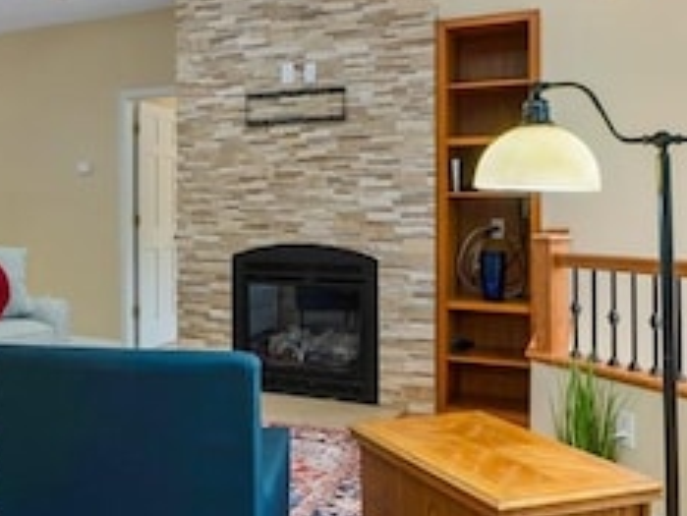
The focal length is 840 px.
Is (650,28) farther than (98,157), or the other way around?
(98,157)

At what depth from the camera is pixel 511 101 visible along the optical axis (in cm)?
507

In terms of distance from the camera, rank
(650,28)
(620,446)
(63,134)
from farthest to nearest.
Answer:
(63,134) > (650,28) > (620,446)

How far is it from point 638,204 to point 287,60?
6.80ft

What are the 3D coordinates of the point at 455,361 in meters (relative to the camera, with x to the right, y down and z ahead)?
(0.58, 0.57, 5.04)

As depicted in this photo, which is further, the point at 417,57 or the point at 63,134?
the point at 63,134

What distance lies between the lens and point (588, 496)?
83.2 inches

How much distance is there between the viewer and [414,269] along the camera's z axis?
195 inches

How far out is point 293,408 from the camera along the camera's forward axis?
5069mm

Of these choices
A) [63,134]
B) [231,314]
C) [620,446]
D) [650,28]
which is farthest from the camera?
[63,134]

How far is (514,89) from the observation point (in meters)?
4.95

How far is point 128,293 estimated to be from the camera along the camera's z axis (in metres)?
6.31

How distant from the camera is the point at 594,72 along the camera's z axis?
15.3ft

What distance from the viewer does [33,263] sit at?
6607 mm

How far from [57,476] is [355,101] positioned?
11.7ft

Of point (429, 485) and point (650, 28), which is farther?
point (650, 28)

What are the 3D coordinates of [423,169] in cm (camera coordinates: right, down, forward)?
(41, -51, 493)

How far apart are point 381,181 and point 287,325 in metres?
1.13

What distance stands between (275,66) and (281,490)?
345 centimetres

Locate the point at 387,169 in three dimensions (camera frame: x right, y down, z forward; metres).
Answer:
(0.22, -0.52, 4.99)

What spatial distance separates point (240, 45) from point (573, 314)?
8.84 feet

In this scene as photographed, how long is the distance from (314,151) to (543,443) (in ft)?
9.87

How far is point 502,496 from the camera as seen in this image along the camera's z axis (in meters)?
2.03
